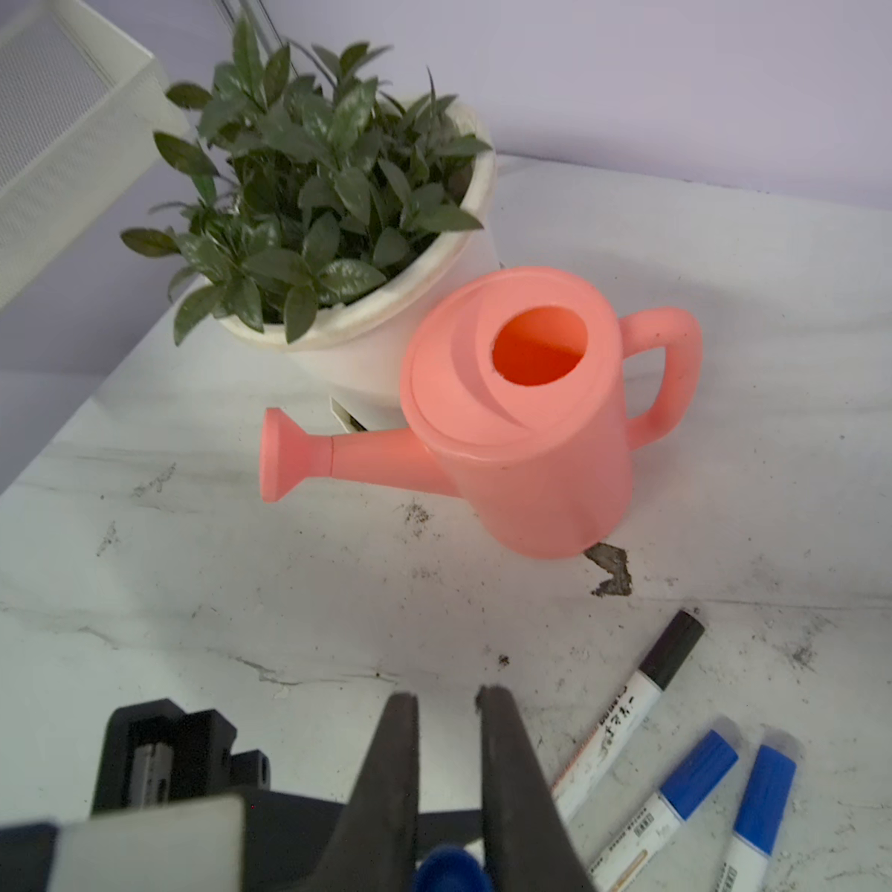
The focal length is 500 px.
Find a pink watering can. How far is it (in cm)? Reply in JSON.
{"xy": [537, 462], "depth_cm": 19.0}
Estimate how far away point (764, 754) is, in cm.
20.7
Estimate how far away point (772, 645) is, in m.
0.231
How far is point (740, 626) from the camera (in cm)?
23.8
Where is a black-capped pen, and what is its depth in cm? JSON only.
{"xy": [641, 704], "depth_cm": 22.7}
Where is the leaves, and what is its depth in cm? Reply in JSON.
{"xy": [310, 183], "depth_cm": 20.6}
